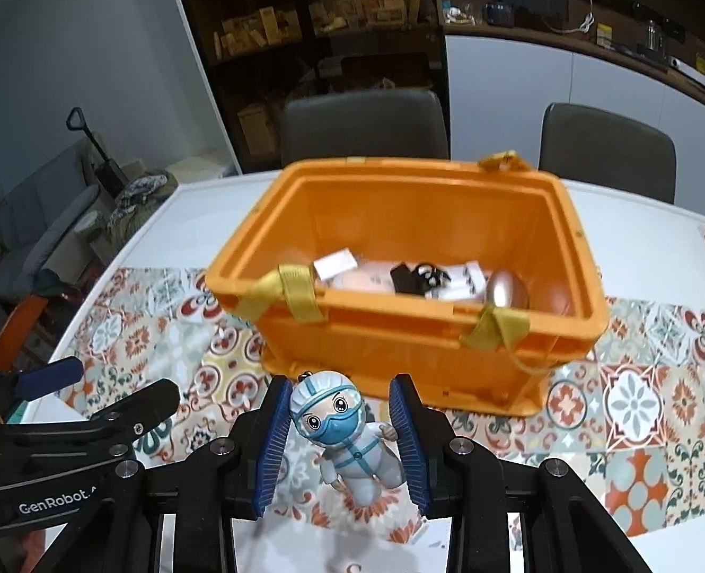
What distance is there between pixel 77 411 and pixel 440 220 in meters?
0.565

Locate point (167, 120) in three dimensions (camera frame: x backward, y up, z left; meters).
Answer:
(-1.451, 0.951, 1.025)

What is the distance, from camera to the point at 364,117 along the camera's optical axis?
0.663m

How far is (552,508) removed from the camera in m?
0.048

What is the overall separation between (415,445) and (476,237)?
1.014 feet

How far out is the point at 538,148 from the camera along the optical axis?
2.875 feet

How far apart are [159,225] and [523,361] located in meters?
0.722

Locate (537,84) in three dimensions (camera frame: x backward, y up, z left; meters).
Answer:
(-0.723, 0.611, -0.556)

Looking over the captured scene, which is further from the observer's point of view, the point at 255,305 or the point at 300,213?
the point at 300,213

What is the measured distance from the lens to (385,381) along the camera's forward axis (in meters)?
0.299

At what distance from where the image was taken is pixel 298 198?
1.140 feet

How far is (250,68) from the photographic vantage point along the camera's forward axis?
112.6 cm

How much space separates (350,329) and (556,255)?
185 mm

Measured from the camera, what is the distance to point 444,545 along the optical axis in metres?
0.201

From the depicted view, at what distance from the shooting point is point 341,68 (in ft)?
3.946

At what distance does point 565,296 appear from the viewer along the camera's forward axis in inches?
8.31

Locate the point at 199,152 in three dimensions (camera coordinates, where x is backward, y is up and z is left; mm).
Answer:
(-1607, 776, 864)

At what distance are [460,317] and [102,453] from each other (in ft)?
0.606

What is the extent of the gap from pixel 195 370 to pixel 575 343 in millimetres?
391

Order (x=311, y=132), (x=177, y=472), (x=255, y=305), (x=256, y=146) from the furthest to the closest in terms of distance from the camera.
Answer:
(x=256, y=146), (x=311, y=132), (x=255, y=305), (x=177, y=472)

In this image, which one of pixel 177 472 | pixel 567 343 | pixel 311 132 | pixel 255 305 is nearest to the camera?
pixel 177 472

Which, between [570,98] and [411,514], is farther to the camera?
[570,98]

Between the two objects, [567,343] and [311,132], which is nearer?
[567,343]
